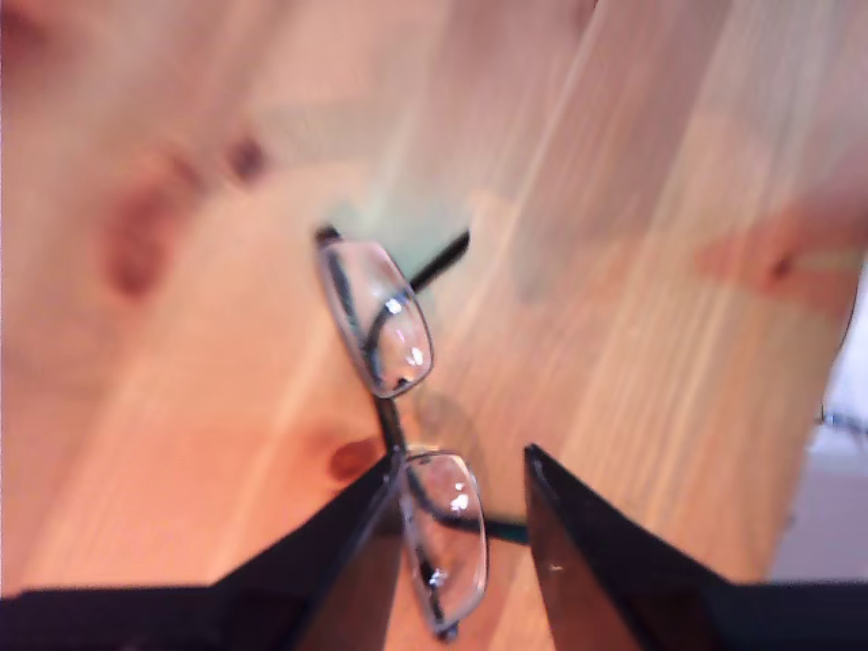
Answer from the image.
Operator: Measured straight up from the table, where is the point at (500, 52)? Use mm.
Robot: 0
